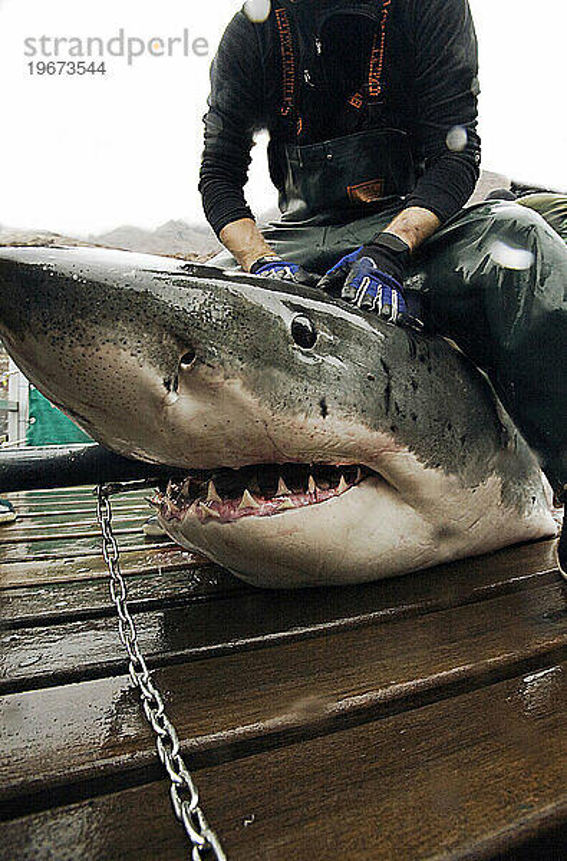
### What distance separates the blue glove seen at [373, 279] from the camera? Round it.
Somewhere near 170 cm.

